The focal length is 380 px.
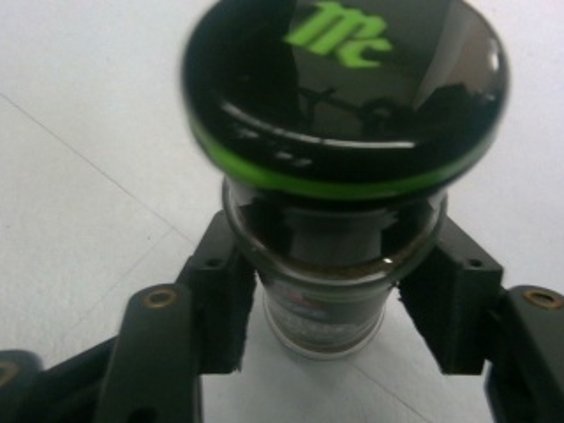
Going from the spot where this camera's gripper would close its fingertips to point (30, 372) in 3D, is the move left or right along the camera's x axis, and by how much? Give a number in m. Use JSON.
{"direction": "left", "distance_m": 0.047}

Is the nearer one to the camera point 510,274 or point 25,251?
point 510,274

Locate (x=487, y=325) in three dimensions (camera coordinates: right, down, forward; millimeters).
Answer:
(37, 20, 68)

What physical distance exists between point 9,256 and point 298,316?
144mm

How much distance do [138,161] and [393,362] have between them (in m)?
0.140

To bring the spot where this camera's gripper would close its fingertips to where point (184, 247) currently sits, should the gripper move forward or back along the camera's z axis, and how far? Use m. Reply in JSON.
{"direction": "forward", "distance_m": 0.045}

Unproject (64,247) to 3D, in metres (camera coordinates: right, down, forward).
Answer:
(-0.091, 0.015, 0.162)

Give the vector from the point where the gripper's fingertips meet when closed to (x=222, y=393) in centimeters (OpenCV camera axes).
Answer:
(-3.2, 5.5, 1.7)

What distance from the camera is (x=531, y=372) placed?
5.2 centimetres

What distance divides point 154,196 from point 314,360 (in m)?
0.098

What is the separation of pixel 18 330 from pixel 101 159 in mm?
81

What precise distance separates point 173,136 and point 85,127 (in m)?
0.048

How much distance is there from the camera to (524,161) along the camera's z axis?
16.6 centimetres

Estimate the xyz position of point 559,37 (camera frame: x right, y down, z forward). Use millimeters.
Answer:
(152, -95, 204)

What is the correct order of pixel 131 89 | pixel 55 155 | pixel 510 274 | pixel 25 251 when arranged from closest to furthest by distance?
pixel 510 274 < pixel 25 251 < pixel 55 155 < pixel 131 89

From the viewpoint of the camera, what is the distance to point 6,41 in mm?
239

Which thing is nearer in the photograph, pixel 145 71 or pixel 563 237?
pixel 563 237

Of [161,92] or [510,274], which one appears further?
[161,92]

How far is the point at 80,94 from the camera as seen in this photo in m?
0.209

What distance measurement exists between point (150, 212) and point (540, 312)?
0.147 meters

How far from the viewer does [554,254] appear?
5.65 inches

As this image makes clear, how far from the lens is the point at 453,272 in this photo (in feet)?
0.224

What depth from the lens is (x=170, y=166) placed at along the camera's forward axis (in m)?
0.179

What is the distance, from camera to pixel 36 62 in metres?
0.226

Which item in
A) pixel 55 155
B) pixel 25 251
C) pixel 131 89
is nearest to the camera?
pixel 25 251

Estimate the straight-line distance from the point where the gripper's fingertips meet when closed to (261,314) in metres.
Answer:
0.044

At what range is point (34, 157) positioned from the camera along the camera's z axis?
0.189m
